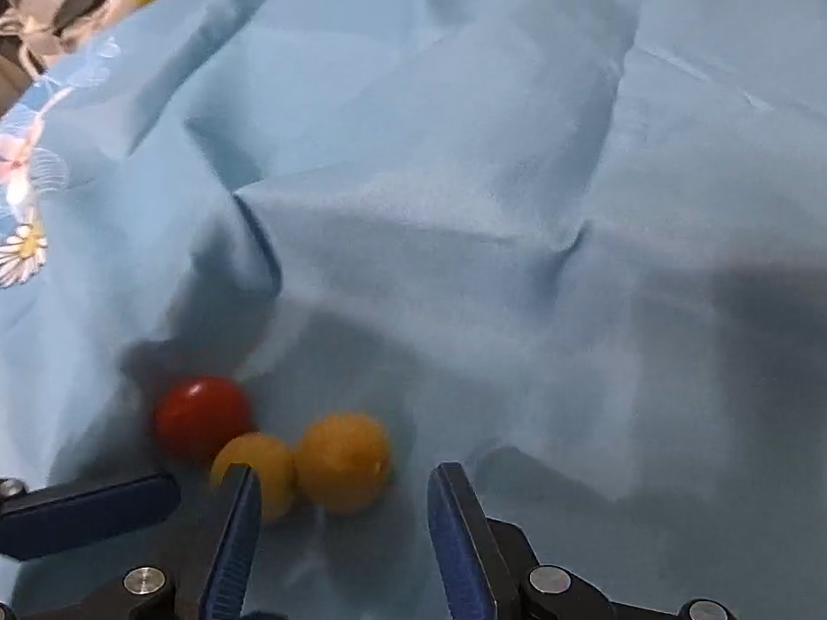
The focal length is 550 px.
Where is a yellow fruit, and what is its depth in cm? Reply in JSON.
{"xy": [343, 455], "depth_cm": 13.4}
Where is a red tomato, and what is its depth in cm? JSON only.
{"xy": [200, 415], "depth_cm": 15.5}
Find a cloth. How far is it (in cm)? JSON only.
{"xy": [579, 151], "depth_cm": 14.6}
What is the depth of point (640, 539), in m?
0.114
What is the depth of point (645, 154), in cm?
14.2
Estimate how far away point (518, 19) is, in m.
0.169
